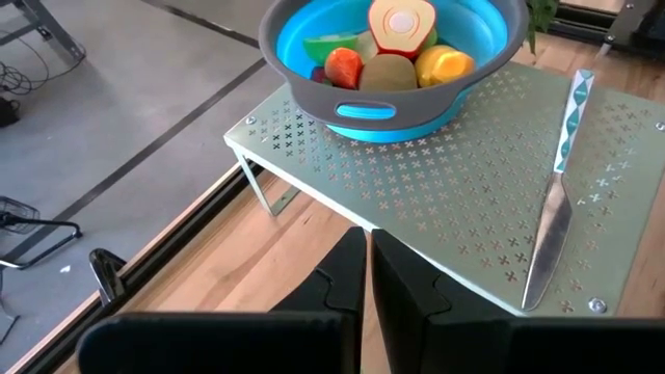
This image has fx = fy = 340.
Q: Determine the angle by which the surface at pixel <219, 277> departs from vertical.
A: 90 degrees.
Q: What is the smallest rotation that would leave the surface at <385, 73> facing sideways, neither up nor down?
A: 77 degrees.
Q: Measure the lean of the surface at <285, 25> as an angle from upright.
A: 31 degrees.
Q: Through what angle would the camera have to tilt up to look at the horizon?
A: 54 degrees.
